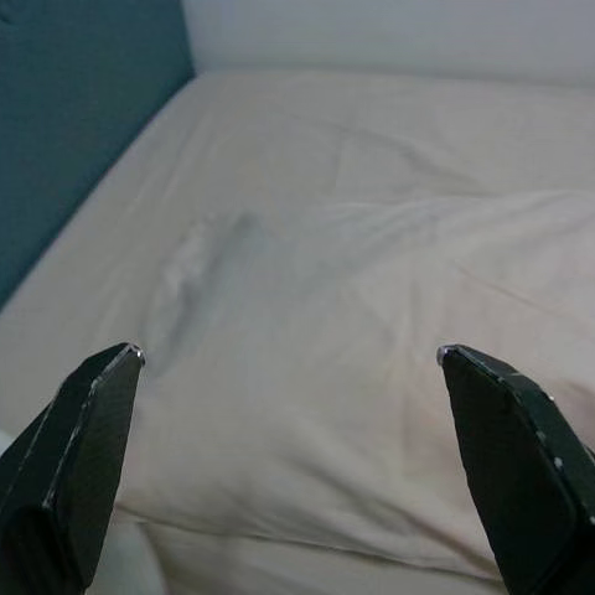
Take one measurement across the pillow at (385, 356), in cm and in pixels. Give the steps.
Real size ≈ 27.6 cm
Edges: (385, 206), (385, 557)
Apparent size = 557 − 206 = 351 px
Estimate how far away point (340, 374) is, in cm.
33.4
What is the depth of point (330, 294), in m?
0.372
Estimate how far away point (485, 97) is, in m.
0.843
